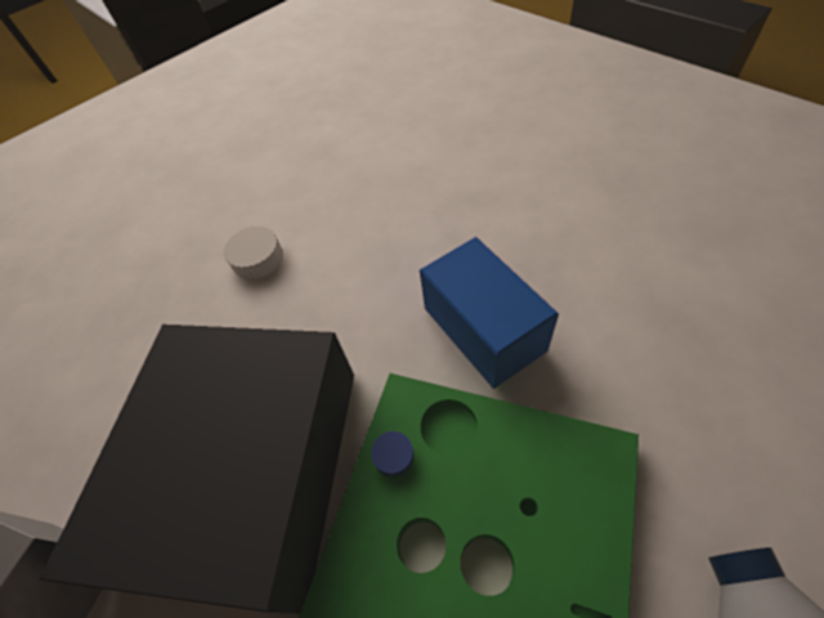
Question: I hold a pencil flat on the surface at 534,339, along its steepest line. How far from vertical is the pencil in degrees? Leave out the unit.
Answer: 0

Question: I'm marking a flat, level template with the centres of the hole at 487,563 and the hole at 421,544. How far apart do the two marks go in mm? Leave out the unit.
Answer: 38

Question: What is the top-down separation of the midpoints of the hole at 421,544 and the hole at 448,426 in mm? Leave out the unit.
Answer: 72

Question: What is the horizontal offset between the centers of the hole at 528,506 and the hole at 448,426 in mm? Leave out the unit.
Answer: 67

